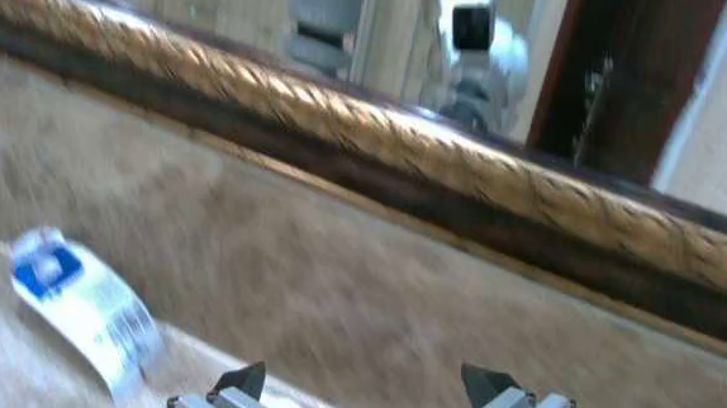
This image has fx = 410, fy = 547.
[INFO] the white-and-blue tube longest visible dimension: 13.2 cm
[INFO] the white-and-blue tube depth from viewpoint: 29.9 cm
